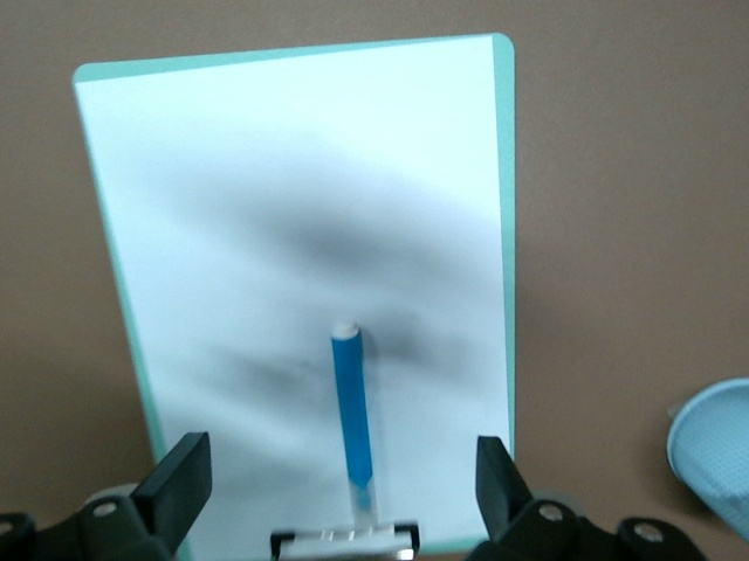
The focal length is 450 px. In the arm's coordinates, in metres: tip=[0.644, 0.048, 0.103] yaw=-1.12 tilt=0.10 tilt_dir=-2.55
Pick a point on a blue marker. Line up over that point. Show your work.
Blue marker: pixel (346, 336)
Going straight down, the gripper lands at: (353, 355)
Error right in the picture ≈ -0.003 m
Error up in the picture ≈ 0.010 m
Picture right, in the arm's axes = (cos(yaw), sin(yaw)) = (cos(-1.12), sin(-1.12)) = (0.436, -0.900)
Picture up, in the arm's axes = (-sin(yaw), cos(yaw)) = (0.900, 0.436)
Move = error right × picture right + error up × picture up = -0.003 × (0.436, -0.900) + 0.010 × (0.900, 0.436) = (0.008, 0.007) m
New position = tip + move = (0.644, 0.048) + (0.008, 0.007) = (0.652, 0.055) m
Length of the move = √(0.008² + 0.007²) = 0.011 m
Lined up before moving (within 0.02 m)? 0.011 < 0.02, so yes
